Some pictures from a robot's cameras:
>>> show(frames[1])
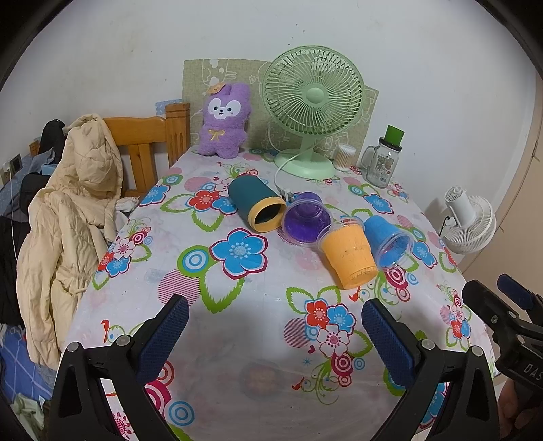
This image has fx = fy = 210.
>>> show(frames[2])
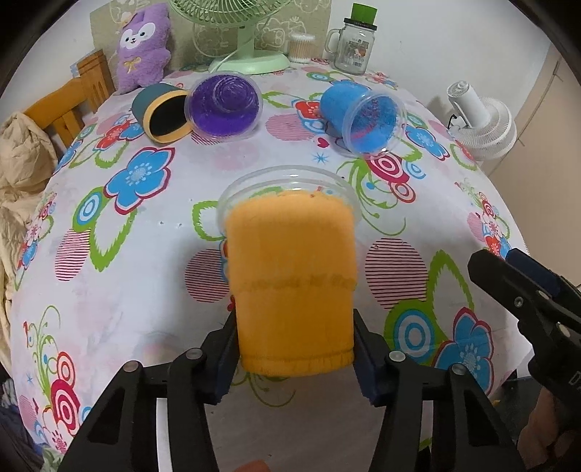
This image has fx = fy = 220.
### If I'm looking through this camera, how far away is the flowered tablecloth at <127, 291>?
The depth is 0.128 m.

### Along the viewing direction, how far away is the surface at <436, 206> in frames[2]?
Its depth is about 0.192 m.

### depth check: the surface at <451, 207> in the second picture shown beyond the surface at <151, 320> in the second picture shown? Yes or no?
Yes

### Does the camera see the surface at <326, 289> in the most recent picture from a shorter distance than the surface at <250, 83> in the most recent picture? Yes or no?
Yes

